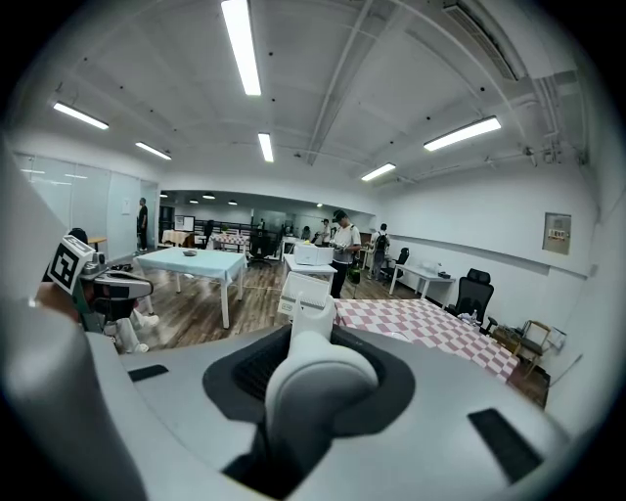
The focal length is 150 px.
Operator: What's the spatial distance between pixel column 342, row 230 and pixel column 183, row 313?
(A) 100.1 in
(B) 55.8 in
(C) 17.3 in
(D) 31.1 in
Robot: (A)
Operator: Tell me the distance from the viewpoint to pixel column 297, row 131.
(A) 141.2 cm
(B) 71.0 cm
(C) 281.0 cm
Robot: (C)
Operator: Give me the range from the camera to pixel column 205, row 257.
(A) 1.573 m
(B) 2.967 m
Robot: (A)
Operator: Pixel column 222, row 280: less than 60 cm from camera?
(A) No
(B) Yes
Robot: (A)
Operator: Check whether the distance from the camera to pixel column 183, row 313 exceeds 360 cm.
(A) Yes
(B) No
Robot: (B)
